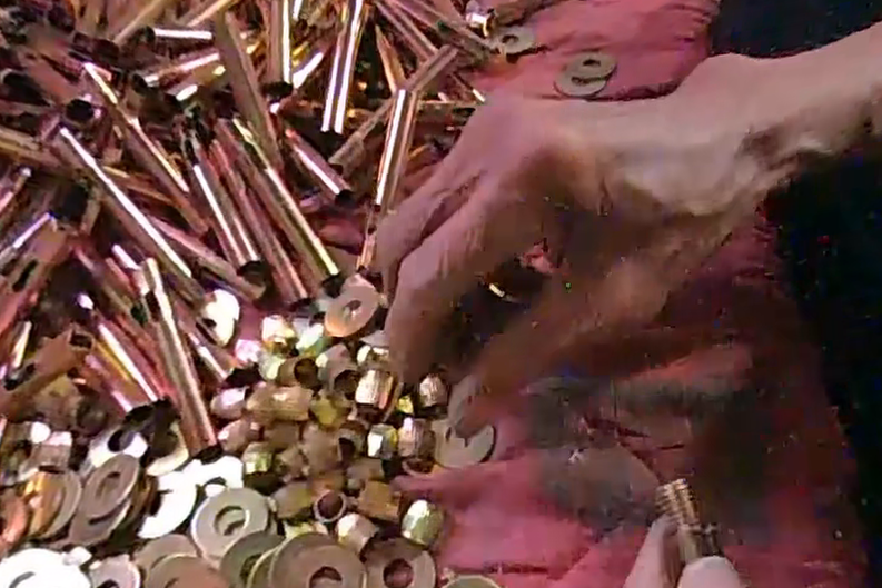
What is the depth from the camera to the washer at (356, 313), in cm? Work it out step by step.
Opposite edges: (373, 285), (331, 336)
Actual size across the line of sight ≈ 2.6 cm
Apparent size = √((373 - 331)² + (336 - 285)²) = 66 px
Focal length ≈ 770 px
Distance from the camera = focal length · actual size / apparent size = 770 · 2.6 / 66 = 30.3 cm
